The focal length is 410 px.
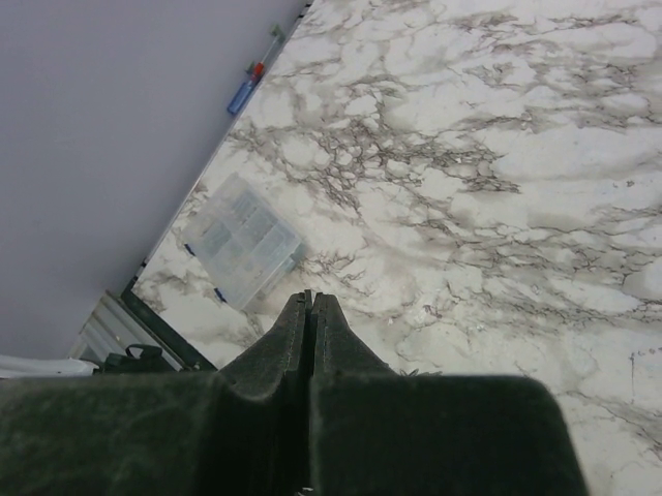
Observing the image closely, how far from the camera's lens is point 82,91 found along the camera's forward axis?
0.636 m

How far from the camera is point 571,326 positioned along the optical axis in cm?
39.0

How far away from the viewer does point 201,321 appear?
0.628 meters

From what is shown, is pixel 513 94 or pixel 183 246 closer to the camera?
pixel 513 94

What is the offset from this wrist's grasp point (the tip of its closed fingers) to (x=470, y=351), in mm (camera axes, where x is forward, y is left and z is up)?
(276, -149, -87)

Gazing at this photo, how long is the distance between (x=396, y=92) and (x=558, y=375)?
0.447m

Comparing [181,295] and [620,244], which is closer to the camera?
[620,244]

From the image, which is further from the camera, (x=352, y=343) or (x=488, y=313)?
(x=488, y=313)

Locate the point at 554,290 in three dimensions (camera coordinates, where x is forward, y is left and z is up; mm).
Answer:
(409, -224, -41)

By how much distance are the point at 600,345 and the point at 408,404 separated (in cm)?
42.5

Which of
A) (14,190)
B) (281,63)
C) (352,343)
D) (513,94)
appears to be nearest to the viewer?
(352,343)

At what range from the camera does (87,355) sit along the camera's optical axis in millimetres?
730

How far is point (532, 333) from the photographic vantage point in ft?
1.325

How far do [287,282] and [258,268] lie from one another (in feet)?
0.149

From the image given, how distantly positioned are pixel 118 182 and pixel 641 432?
80.1 centimetres

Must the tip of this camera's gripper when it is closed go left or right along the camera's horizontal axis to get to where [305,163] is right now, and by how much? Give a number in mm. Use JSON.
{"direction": "left", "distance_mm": 40}

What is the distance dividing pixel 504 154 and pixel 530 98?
3.31 inches

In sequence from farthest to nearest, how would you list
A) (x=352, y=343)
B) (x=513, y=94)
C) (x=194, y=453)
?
(x=513, y=94) → (x=352, y=343) → (x=194, y=453)

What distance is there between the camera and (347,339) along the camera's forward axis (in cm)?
9.7

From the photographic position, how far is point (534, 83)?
0.511 m

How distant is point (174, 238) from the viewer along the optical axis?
2.429 feet

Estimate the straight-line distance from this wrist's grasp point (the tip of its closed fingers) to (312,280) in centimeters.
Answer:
40.8

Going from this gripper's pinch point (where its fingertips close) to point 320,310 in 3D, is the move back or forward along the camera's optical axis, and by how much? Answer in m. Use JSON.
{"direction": "back", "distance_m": 0.027}

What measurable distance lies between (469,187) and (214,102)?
1.821ft

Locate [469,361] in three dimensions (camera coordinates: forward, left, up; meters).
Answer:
(0.422, -0.141, -0.115)

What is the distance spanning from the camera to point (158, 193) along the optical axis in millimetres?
786

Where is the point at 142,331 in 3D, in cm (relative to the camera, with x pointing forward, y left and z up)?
(68.5, 32.6, -13.7)
